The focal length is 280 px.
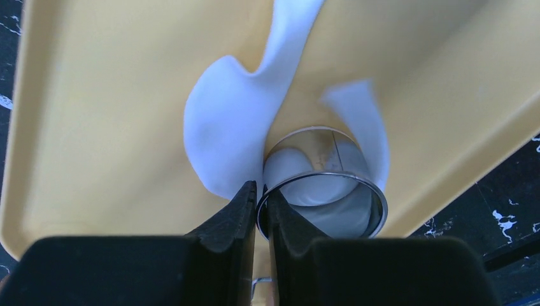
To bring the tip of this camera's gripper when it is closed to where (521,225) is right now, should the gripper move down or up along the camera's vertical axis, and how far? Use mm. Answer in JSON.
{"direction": "down", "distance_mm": 33}

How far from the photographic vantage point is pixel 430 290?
3.0 cm

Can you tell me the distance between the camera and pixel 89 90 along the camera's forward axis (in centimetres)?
12.9

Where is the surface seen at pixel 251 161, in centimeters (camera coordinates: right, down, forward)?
(-0.7, 0.3, 15.0)

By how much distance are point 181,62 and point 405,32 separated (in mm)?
100

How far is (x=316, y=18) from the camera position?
115 mm

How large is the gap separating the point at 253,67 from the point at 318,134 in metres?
0.05

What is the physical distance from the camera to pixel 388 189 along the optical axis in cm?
16.7

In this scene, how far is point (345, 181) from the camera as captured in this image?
0.503 ft

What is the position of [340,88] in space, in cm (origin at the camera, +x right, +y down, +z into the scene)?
(3.6, -3.2, 13.1)

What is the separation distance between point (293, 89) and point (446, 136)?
0.09 metres

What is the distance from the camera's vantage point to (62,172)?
0.15 metres

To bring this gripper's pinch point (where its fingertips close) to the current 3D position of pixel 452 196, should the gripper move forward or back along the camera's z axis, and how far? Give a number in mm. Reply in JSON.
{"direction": "forward", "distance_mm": 23}

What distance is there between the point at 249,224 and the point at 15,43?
0.13 m

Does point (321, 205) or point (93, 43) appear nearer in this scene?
point (93, 43)

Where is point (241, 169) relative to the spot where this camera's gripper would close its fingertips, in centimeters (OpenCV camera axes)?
(-1.1, -1.0, 0.4)

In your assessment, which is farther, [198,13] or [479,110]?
[479,110]

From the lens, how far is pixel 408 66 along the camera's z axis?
12.7 cm

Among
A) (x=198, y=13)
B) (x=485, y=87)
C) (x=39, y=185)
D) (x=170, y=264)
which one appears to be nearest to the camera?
(x=170, y=264)

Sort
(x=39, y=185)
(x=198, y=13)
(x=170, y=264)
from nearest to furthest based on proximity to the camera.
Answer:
(x=170, y=264) < (x=198, y=13) < (x=39, y=185)

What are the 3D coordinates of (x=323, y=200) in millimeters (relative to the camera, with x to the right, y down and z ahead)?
(34, 26, 160)

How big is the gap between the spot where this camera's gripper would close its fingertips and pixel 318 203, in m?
0.04

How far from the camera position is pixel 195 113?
0.437ft

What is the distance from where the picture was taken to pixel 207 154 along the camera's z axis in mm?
146

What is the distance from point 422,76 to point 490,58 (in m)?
0.03

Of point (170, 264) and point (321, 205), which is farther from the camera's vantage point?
point (321, 205)

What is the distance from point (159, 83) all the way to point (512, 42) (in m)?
0.16
